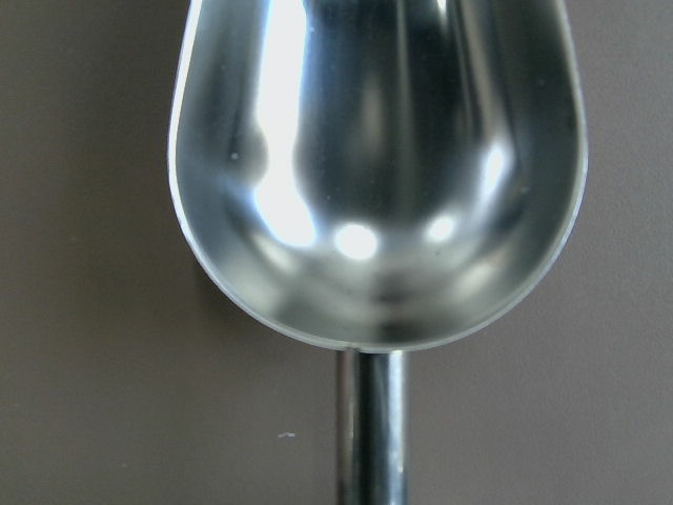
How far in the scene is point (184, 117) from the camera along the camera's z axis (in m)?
0.122

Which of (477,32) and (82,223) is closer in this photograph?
(477,32)

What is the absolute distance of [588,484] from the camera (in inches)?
6.55

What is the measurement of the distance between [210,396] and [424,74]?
12.5cm

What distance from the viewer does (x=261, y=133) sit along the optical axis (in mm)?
131

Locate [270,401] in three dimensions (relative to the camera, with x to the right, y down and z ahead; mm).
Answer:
(-23, 52, 167)

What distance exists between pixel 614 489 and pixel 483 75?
0.477 ft

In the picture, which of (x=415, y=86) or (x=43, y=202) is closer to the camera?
(x=415, y=86)

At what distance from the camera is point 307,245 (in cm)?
13.3

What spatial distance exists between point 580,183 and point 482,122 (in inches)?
1.22

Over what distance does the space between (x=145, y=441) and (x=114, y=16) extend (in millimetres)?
142

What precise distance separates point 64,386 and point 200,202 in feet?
0.316

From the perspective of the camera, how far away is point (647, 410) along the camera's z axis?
0.162 metres

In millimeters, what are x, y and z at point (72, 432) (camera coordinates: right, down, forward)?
(-94, 64, 172)

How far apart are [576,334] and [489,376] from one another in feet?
0.103

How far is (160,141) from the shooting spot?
15.7 cm

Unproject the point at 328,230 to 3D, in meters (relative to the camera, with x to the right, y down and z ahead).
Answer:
(-0.003, -0.006, 0.134)

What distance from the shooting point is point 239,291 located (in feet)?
0.398

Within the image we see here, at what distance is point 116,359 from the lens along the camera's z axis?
16.7 centimetres

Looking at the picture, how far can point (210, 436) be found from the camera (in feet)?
0.558

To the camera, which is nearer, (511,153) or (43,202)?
(511,153)
